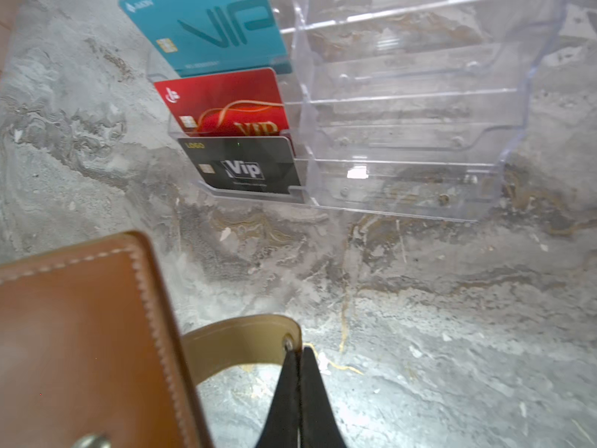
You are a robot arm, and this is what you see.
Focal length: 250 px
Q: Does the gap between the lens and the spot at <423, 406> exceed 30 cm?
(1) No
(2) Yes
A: (1) No
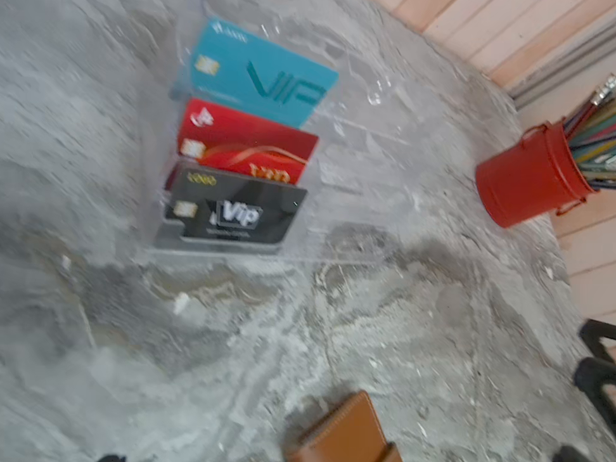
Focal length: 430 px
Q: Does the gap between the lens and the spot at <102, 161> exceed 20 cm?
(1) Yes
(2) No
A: (1) Yes
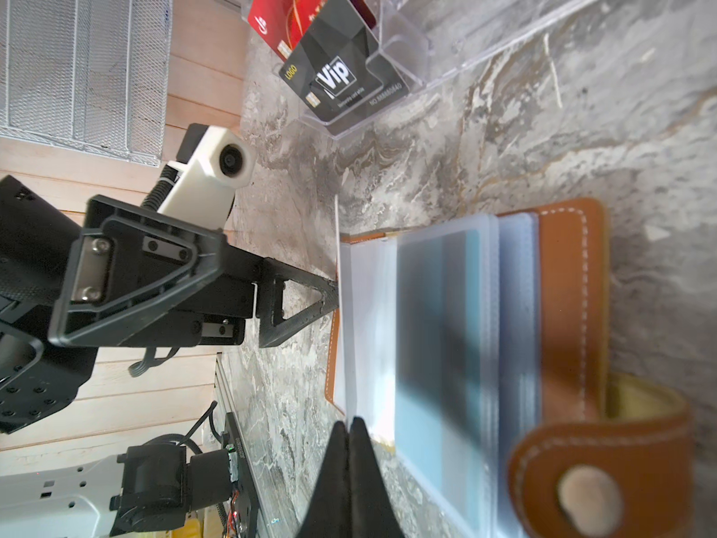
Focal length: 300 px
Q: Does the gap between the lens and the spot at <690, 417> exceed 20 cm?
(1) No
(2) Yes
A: (1) No
